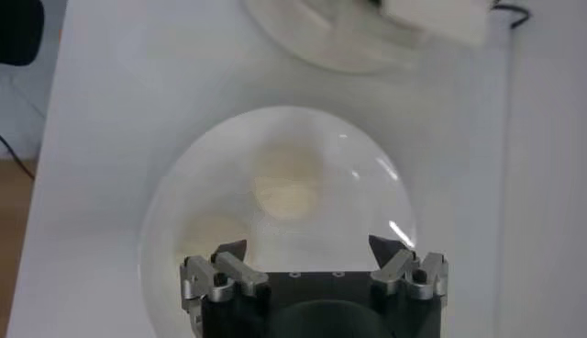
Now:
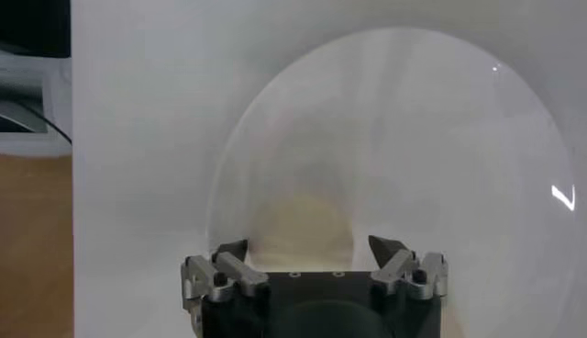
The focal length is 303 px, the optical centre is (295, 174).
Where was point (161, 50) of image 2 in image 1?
[126, 97]
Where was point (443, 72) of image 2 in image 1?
[331, 139]
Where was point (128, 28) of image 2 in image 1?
[102, 78]
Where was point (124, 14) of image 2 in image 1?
[100, 67]
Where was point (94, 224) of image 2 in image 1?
[46, 224]
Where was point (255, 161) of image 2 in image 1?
[187, 187]
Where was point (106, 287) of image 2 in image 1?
[48, 278]
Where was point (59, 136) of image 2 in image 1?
out of view
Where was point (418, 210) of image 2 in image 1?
[308, 235]
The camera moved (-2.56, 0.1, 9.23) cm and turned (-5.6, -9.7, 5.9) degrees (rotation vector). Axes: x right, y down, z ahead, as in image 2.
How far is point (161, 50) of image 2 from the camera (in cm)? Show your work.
Same point in image 1: (126, 97)
Lens distortion: small
With the camera's turn undone = (126, 97) rotated by (5.6, 9.7, -5.9) degrees = (177, 86)
Parallax in y = 86 - 50 = 36 px
Pixels from centre = 86 - 174 = -88 px
Depth = (focal length × move down - pixels from centre × move ahead) / parallax = (303 × 0.1 - (-88) × 9.23) / 36 = (30.3 - (-812.24)) / 36 = 842.54 / 36 = 23.4 cm
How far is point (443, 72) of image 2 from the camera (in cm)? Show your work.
Same point in image 1: (331, 139)
Lens distortion: small
With the camera's turn undone = (331, 139) rotated by (5.6, 9.7, -5.9) degrees = (380, 100)
Parallax in x = 380 - 443 = -63 px
Pixels from centre = 380 - 295 = 85 px
Depth = (focal length × move right - pixels from centre × move ahead) / parallax = (303 × (-2.56) - 85 × 9.23) / (-63) = (-775.68 - 784.55) / (-63) = -1560.23 / (-63) = 24.8 cm
